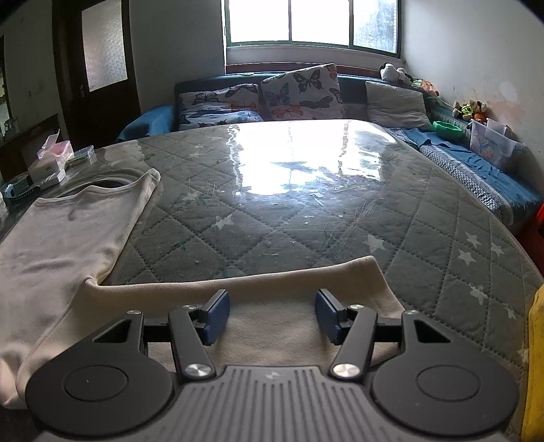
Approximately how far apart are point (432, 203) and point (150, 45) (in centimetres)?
230.4

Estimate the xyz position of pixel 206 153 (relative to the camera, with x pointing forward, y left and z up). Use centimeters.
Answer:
(39.8, 11.1, 13.7)

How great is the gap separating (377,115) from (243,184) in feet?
6.466

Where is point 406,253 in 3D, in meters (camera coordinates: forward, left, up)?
(0.202, -0.119, -0.016)

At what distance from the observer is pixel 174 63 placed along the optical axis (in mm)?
1618

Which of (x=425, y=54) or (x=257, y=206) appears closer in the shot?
(x=257, y=206)

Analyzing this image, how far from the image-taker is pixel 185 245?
0.219 metres

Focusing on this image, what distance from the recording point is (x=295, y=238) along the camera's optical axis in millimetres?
222

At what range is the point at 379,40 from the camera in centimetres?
217.5

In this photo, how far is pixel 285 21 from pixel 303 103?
1381 mm

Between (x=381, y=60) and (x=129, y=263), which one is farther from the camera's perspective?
(x=381, y=60)

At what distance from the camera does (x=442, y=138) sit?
1.549 metres

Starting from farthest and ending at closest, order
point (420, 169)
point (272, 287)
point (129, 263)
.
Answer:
1. point (420, 169)
2. point (129, 263)
3. point (272, 287)

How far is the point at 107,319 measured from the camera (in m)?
0.132

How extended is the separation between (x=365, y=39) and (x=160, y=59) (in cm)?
230.4

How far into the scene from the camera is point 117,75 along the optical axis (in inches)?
70.40

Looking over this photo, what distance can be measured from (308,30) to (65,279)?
10.129 ft

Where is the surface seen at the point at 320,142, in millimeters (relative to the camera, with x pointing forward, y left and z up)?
(419, -84, 163)

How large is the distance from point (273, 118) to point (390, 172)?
5.299 feet

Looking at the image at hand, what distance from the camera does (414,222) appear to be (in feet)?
0.777

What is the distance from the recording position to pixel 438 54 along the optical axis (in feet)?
5.408

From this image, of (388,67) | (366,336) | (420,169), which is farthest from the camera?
(388,67)

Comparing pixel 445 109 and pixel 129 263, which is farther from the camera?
pixel 445 109
